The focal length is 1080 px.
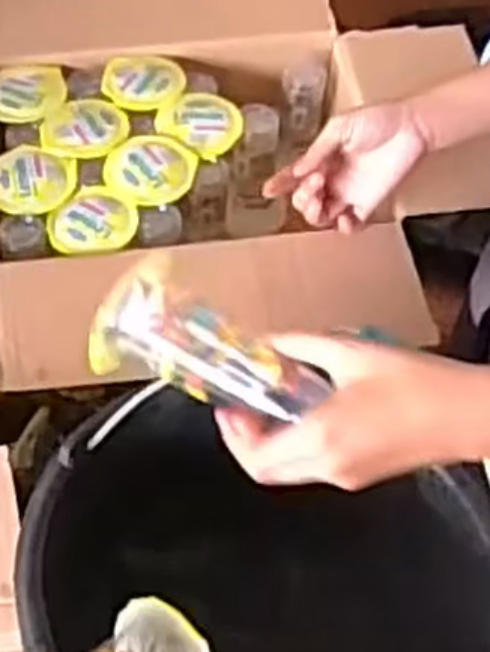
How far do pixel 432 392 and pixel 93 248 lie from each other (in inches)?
15.71

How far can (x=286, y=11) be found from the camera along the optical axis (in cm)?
109.3

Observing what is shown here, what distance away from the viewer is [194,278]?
0.83 m

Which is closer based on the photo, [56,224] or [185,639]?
[185,639]

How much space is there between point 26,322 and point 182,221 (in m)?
0.18

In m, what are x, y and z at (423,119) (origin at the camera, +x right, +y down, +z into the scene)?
(0.133, -0.156, 0.834)

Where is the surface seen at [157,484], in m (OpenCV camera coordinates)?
(-0.060, 0.108, 0.729)

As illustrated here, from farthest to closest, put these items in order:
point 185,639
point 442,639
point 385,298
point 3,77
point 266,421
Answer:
point 3,77
point 385,298
point 442,639
point 266,421
point 185,639

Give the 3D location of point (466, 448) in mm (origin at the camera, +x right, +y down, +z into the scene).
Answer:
(111, 62, 559)

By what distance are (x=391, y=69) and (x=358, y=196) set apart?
0.631 feet

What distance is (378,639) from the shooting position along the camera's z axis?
0.70 m

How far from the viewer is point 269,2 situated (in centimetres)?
110.1

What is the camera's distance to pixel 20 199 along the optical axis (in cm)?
88.3

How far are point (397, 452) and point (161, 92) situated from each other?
1.696ft

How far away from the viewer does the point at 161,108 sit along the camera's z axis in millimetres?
950

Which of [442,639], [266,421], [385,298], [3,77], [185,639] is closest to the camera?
[185,639]

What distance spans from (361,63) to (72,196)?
11.69 inches

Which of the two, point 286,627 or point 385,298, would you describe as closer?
point 286,627

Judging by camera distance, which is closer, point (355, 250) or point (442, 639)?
point (442, 639)

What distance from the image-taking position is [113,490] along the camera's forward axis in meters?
0.73

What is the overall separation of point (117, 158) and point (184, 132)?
0.07m

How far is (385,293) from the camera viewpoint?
0.82 meters

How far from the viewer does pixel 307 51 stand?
40.84 inches
